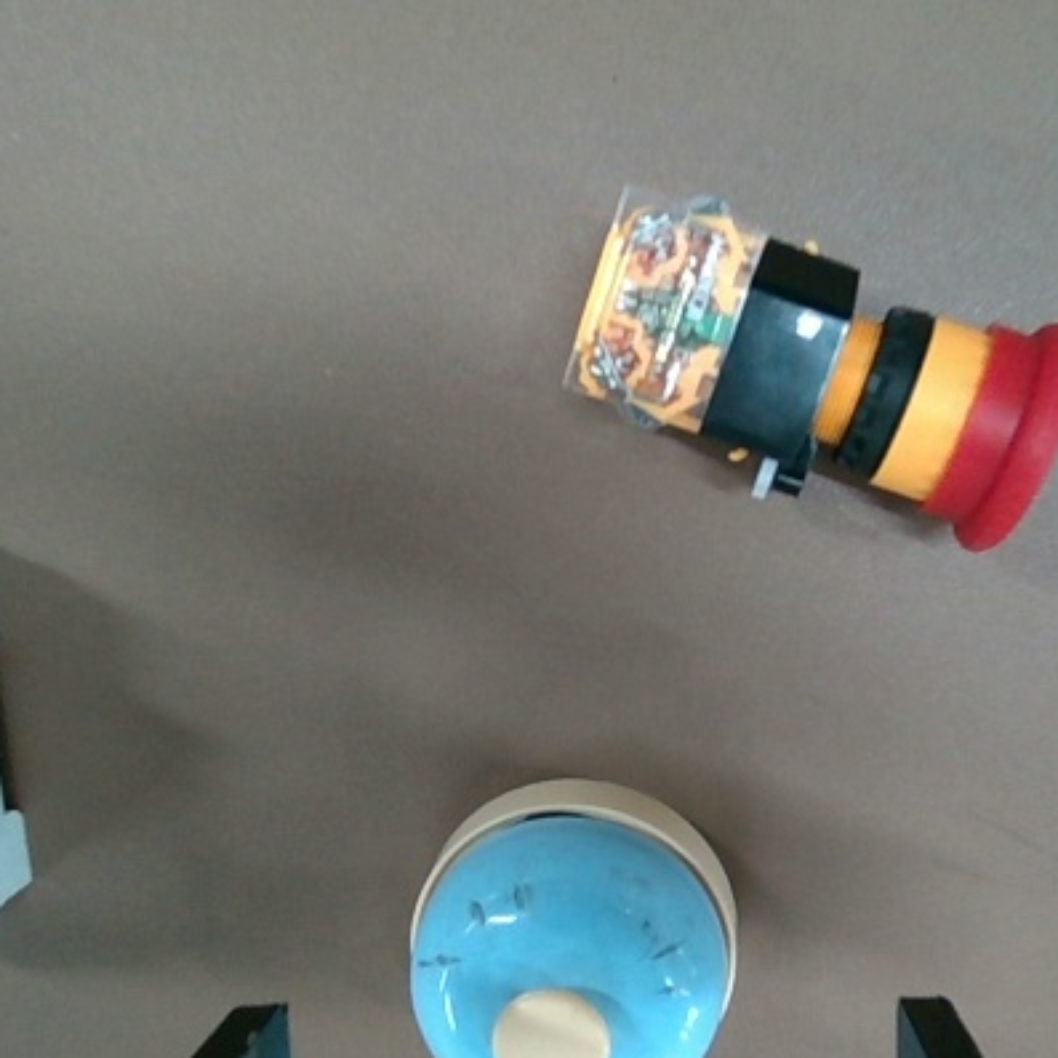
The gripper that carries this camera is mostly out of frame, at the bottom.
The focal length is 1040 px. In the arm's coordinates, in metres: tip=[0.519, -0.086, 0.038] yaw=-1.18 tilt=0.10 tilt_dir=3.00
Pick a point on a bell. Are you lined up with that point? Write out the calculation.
Bell: at (571, 950)
Spot straight below the gripper: (600, 984)
Offset right in the picture ≈ -0.005 m
Offset up in the picture ≈ 0.005 m
Picture right, in the arm's axes = (cos(yaw), sin(yaw)) = (cos(-1.18), sin(-1.18)) = (0.381, -0.925)
Picture up, in the arm's axes = (-sin(yaw), cos(yaw)) = (0.925, 0.381)
Move = offset right × picture right + offset up × picture up = -0.005 × (0.381, -0.925) + 0.005 × (0.925, 0.381) = (0.003, 0.007) m
Goal = tip + move = (0.519, -0.086) + (0.003, 0.007) = (0.522, -0.079) m
Distance to move = √(0.003² + 0.007²) = 0.008 m
Lined up (within 0.02 m)? 0.008 < 0.02, so yes
